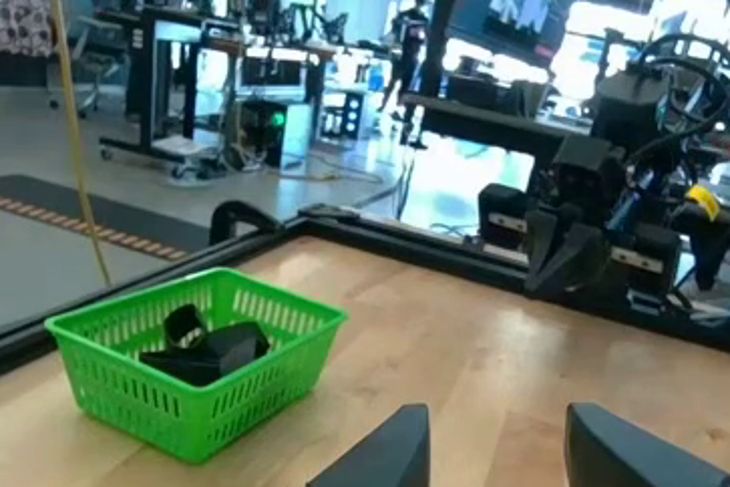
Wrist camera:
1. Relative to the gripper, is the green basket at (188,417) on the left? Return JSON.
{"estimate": true}
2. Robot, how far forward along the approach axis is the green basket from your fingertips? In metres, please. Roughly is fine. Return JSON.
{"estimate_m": 0.23}
